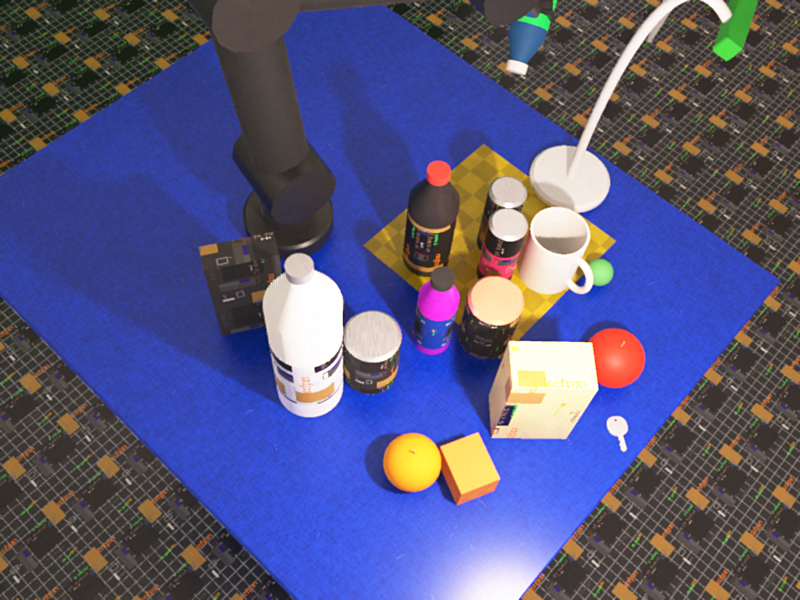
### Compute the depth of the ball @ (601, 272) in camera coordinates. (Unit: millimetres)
It's 1216 millimetres away.

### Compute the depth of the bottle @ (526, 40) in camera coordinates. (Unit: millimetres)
It's 1200 millimetres away.

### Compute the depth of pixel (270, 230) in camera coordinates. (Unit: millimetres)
It's 1223 millimetres away.

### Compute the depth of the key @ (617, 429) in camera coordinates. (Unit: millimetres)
It's 1133 millimetres away.

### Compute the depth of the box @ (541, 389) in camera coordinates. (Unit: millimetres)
It's 982 millimetres away.

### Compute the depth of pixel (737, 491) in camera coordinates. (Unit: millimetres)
It's 2068 millimetres away.

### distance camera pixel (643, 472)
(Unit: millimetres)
Roughly 2079 millimetres from the viewpoint.

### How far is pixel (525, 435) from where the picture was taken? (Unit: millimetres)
The depth is 1113 millimetres.

